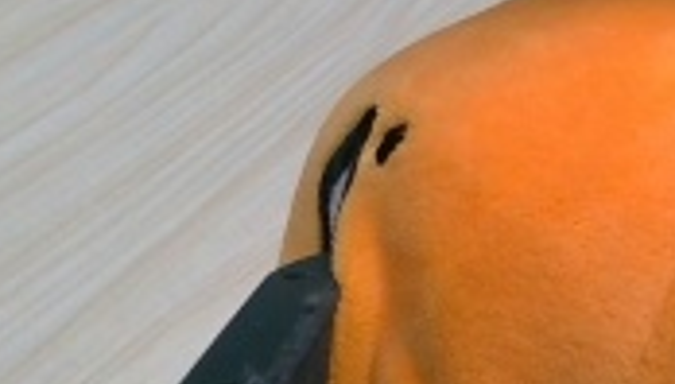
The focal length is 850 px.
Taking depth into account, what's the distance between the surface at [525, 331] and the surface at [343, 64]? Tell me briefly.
Best guess: 9.7 in.
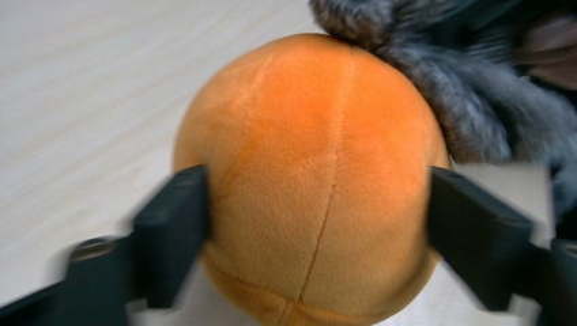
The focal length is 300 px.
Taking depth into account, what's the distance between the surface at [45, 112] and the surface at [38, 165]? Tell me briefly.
Best guess: 2.0 in.
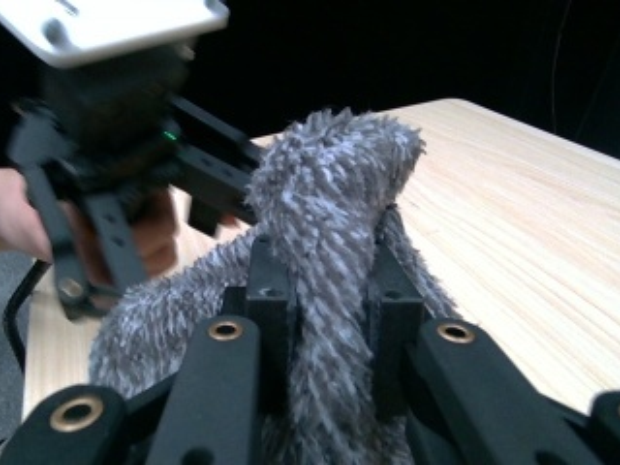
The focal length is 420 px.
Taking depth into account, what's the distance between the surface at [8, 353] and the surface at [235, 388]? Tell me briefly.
Best guess: 53.0 in.
